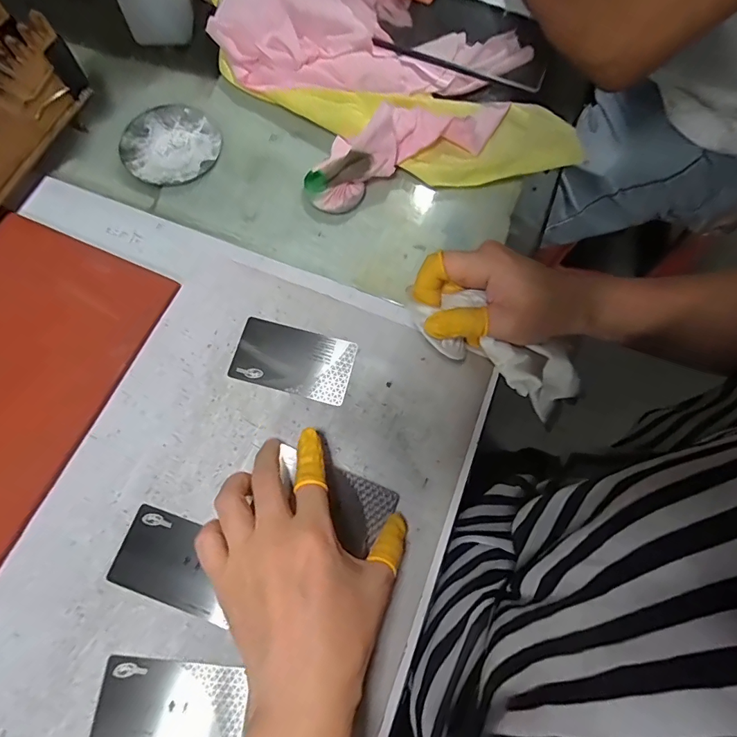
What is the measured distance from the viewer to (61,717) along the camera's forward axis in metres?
0.260

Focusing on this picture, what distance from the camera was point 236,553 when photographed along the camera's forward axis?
0.229 metres

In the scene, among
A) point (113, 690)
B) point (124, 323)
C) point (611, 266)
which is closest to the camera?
point (113, 690)

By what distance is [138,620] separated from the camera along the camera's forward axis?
0.904 feet

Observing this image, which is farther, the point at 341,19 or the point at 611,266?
the point at 611,266

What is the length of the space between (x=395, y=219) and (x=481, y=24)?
22.9 cm

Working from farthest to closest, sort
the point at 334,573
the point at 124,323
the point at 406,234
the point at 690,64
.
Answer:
the point at 690,64, the point at 406,234, the point at 124,323, the point at 334,573

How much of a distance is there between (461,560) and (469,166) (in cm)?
33.6

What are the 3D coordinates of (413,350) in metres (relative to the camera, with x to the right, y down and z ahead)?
(0.035, -0.014, 0.335)

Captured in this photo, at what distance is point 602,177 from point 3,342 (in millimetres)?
660

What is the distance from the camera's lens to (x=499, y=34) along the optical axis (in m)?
0.409

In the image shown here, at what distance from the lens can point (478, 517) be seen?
0.381 m

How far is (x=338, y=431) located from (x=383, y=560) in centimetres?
9.5

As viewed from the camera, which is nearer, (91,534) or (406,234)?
(91,534)

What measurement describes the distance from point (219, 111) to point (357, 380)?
11.27 inches

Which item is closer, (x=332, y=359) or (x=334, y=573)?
(x=334, y=573)

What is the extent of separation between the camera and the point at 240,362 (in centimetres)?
32.7

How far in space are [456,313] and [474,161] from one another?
182 millimetres

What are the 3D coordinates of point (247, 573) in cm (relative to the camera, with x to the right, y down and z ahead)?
(-6.2, 10.5, 22.2)

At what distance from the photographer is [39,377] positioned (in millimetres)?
315

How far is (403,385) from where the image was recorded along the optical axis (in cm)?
32.6

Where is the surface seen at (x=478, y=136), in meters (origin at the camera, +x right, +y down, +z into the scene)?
(0.097, -0.203, 0.381)

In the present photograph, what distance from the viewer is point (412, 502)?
0.301 m
